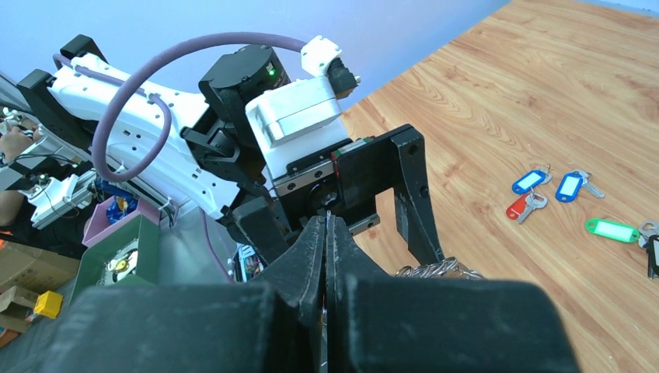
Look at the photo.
* **the spot at pixel (566, 147)-to-spot at pixel (98, 237) depth gap:** 336 mm
* **the spot at pixel (578, 61) ↔ the spot at pixel (566, 147) distance:** 198 mm
* **deeper object, the spot at pixel (310, 97) vs the spot at pixel (578, 61):** the spot at pixel (578, 61)
* **camera-to-spot at pixel (232, 88) distance:** 235 mm
* **the spot at pixel (207, 22) depth value:** 641 mm
* **the spot at pixel (372, 257) depth (from camera):** 521 mm
* **Euclidean the spot at pixel (310, 97)–the spot at pixel (232, 88):** 84 mm
